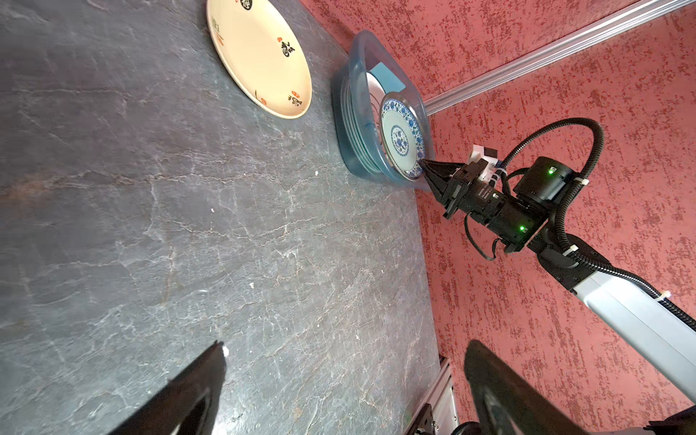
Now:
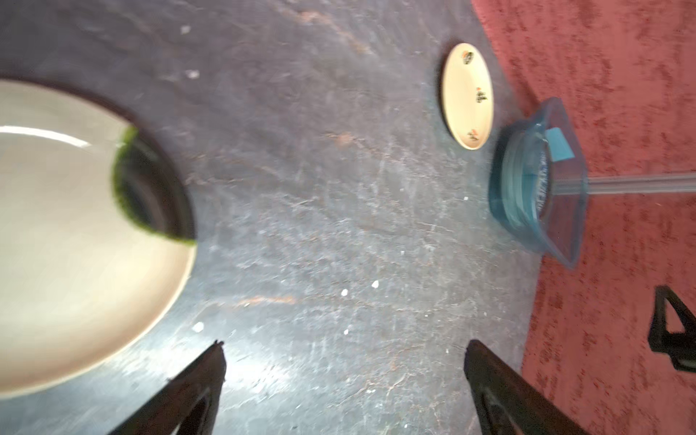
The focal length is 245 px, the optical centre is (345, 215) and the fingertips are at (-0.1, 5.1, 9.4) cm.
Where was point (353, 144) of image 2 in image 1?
[61, 191]
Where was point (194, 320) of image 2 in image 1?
out of view
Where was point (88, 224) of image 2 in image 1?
out of view
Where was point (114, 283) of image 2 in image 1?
out of view
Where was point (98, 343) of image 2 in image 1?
out of view
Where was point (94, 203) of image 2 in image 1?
out of view
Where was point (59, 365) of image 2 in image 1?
out of view
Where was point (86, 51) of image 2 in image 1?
out of view
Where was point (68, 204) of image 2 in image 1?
out of view
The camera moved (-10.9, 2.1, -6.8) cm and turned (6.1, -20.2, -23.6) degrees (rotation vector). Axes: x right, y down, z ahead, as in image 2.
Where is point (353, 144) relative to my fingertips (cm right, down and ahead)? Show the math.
In image 1: (61, 191)
Lens distortion: small
Corrected for the turn = (61, 191) rotated by (-6.1, 20.2, 23.6) degrees = (229, 152)
Disparity in x = 229 − 353 = -124 px
Pixels from centre = 229 − 345 = -116 px
Depth = (focal length × move right − pixels from centre × move ahead) / disparity = (245 × (-10.9) − (-116) × (-6.8)) / (-124) = (-2670.5 − 788.8) / (-124) = -3459.3 / (-124) = 27.9 cm
Right of the camera ≈ 0.9 cm
Down from the camera ≈ -7.5 cm
From the fingertips = (right, down, depth) − fingertips = (0.9, -7.5, 27.9) − (-0.1, 5.1, 9.4) = (1.0, -12.6, 18.5) cm
Between the fingers? no
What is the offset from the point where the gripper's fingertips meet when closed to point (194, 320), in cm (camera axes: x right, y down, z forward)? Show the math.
In image 1: out of view, so can't triangulate
Estimated depth ≈ 19.2 cm
Right of the camera ≈ -11.9 cm
Down from the camera ≈ 7.7 cm
From the fingertips = (right, down, depth) − fingertips = (-11.9, 7.7, 19.2) − (-0.1, 5.1, 9.4) = (-11.8, 2.6, 9.8) cm
Between the fingers? no
